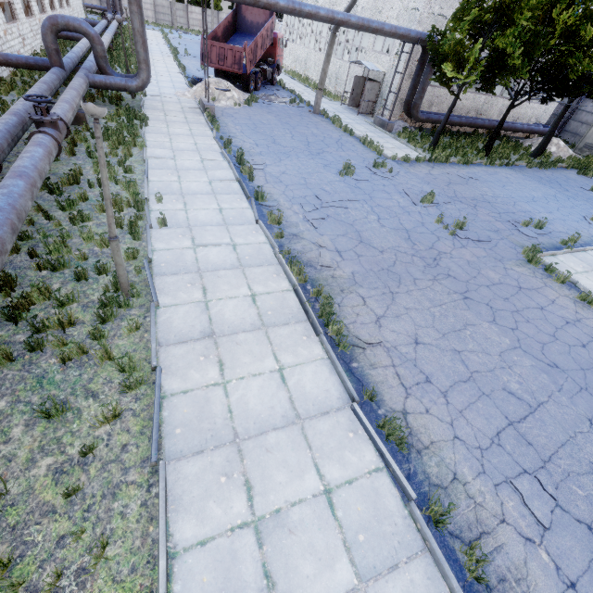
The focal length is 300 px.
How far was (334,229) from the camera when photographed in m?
9.47

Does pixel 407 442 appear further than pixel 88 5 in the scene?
No

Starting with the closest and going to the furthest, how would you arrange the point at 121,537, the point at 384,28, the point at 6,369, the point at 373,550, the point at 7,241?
the point at 121,537
the point at 373,550
the point at 6,369
the point at 7,241
the point at 384,28

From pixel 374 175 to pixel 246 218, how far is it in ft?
25.4

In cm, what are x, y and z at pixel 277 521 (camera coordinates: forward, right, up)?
(372, -24, -282)

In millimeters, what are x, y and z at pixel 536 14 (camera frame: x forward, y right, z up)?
(14805, 12006, 14088)

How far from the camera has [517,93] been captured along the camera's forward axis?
715 inches

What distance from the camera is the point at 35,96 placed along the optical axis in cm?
830

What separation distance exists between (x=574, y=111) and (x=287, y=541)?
141ft

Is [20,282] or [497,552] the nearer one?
[497,552]

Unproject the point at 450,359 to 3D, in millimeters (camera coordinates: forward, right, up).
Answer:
(6195, 3223, -1326)

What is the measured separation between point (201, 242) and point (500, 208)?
13.2 meters

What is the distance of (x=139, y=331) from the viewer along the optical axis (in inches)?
216

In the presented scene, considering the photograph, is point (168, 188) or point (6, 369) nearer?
point (6, 369)

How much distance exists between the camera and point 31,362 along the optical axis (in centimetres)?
473

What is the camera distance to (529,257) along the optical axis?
9.83 metres

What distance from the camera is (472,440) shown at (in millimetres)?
4957

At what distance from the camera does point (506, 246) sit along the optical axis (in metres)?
10.6

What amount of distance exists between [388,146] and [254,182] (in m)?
11.0

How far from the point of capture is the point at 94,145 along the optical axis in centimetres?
1070

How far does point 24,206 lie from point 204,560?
7020 mm

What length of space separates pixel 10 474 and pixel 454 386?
271 inches

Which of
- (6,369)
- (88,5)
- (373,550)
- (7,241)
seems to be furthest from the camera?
(88,5)
